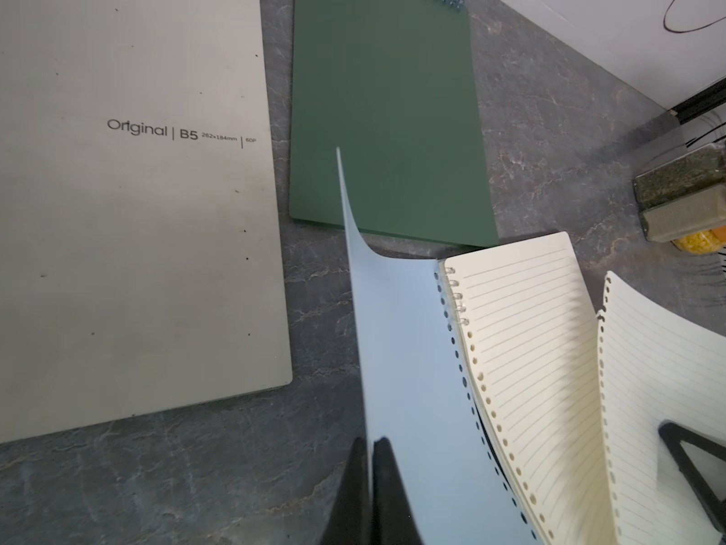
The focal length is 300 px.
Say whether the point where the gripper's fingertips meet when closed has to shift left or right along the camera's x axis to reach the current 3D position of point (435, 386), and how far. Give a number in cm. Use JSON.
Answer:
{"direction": "right", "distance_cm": 4.8}

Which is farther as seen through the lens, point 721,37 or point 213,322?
point 721,37

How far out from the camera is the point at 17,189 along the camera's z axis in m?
0.146

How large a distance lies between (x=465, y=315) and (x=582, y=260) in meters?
0.195

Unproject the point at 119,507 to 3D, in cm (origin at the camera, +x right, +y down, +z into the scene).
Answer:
(-10.9, 9.9, 14.0)

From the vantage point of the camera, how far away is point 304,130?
0.221 meters

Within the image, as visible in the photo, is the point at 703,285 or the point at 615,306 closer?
the point at 615,306

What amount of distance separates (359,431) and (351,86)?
242mm

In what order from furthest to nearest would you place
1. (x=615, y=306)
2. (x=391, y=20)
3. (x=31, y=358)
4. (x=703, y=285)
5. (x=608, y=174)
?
(x=703, y=285), (x=608, y=174), (x=615, y=306), (x=391, y=20), (x=31, y=358)

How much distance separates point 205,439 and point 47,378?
70mm

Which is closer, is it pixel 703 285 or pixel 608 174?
pixel 608 174

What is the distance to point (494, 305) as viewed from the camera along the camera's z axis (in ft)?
0.834

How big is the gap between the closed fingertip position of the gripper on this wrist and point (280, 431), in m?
0.098

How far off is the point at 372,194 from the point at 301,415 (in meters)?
0.151

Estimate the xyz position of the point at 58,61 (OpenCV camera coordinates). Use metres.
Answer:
(-0.158, -0.103, 0.165)

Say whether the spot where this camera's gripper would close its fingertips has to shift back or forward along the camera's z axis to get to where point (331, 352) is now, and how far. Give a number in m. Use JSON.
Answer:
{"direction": "forward", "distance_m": 0.100}

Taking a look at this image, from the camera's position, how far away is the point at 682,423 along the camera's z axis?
0.286 m

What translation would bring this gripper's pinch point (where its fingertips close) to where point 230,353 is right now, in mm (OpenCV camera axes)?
(-74, -11, 71)

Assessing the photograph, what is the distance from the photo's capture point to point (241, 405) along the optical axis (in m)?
0.168

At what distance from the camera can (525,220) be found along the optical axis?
1.006 feet

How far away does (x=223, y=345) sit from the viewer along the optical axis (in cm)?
16.5

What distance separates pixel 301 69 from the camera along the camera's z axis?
0.762ft

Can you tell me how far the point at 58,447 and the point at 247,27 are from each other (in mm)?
249

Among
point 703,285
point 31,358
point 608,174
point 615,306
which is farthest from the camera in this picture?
point 703,285

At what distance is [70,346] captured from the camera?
0.140m

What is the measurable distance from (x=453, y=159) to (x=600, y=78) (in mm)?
388

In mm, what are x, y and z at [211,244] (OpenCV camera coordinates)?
(-85, -14, 175)
